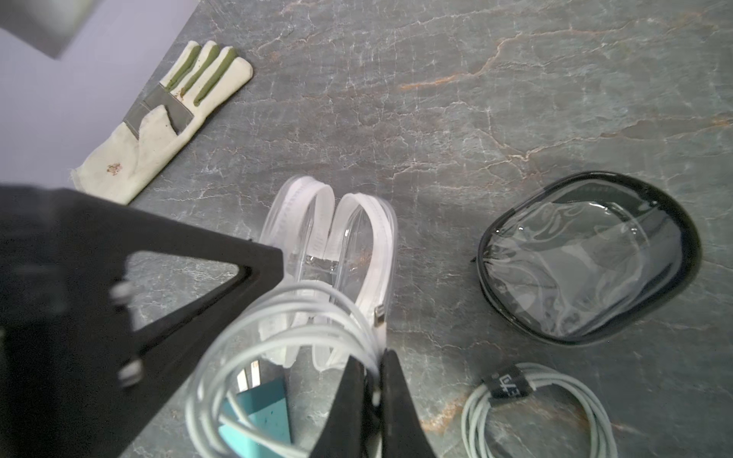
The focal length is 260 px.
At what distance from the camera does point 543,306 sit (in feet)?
0.552

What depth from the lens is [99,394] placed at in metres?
0.051

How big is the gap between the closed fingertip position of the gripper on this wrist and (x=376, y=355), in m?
0.008

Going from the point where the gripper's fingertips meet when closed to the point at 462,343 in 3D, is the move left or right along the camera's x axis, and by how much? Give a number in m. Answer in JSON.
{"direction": "right", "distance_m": 0.063}

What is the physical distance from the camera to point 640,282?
0.522ft

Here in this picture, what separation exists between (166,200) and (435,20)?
0.357 m

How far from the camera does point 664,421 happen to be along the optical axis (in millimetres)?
138

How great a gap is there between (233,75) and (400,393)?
0.378 metres

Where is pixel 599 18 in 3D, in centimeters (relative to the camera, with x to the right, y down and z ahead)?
(20.9, -17.2, 23.1)

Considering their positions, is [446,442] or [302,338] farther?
[446,442]

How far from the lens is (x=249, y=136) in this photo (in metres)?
0.295

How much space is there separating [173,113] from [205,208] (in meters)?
0.157

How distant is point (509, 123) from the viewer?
219 mm

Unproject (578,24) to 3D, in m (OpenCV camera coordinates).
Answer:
(0.192, -0.169, 0.234)

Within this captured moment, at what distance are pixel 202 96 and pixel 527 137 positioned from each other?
371mm

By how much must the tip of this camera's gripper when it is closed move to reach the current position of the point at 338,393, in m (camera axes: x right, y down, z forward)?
(-0.010, -0.003, -0.018)

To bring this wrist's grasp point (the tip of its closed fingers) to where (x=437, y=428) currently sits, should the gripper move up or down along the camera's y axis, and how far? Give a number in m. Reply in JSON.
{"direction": "down", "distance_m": 0.070}

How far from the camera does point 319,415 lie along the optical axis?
7.11 inches

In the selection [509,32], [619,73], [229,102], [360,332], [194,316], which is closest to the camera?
[194,316]

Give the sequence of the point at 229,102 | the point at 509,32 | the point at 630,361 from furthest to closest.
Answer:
the point at 229,102
the point at 509,32
the point at 630,361

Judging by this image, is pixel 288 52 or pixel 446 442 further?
pixel 288 52

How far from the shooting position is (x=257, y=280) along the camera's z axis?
0.097 metres

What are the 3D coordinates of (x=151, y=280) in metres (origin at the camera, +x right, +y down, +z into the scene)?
(-0.219, 0.055, 0.259)

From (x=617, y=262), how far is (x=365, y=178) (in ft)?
0.617

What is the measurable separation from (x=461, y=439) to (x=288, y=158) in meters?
0.258

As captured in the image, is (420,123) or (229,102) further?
(229,102)

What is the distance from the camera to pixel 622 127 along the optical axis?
194mm
